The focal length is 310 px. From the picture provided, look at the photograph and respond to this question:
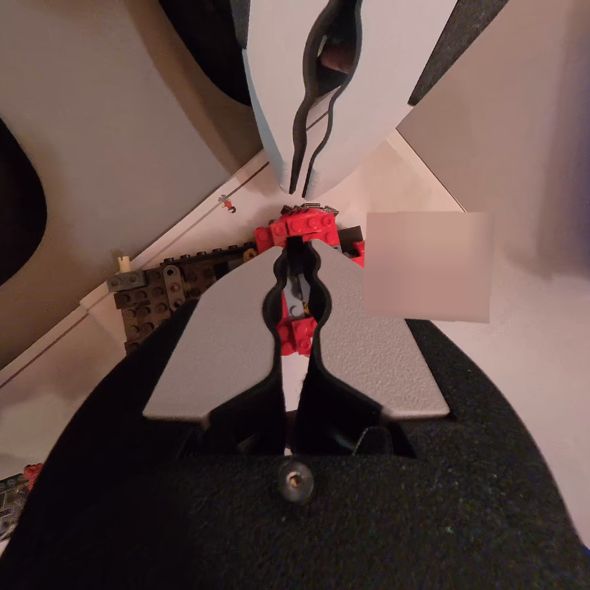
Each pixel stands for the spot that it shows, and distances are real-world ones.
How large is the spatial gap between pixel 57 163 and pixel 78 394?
4.75 inches

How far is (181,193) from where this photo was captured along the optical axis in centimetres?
16.3

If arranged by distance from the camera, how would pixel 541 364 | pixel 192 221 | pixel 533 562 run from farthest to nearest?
pixel 541 364, pixel 192 221, pixel 533 562

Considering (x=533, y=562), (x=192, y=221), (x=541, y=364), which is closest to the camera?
(x=533, y=562)

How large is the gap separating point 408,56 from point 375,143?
2.8 centimetres

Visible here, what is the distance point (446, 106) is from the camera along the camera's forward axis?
6.65 inches

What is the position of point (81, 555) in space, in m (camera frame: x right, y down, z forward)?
(-0.029, 0.035, 0.046)

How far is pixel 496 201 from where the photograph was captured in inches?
6.94

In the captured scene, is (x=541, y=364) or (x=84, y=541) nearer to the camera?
(x=84, y=541)

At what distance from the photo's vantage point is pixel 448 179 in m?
0.17

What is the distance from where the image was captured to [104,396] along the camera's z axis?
0.230ft

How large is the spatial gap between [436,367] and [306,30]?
0.358ft

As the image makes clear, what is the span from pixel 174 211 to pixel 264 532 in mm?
154

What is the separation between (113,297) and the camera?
0.525ft

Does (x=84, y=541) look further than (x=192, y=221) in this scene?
No

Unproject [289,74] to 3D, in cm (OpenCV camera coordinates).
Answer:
(-0.2, -7.8, 10.1)

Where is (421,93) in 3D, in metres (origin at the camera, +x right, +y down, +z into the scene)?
(0.042, -0.067, 0.095)

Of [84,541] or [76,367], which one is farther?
[76,367]

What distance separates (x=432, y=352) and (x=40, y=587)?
0.08 meters

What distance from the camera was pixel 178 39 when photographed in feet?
0.51

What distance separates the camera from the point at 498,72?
16.9cm

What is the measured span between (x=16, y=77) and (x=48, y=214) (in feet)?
0.23

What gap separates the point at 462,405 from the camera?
0.07m
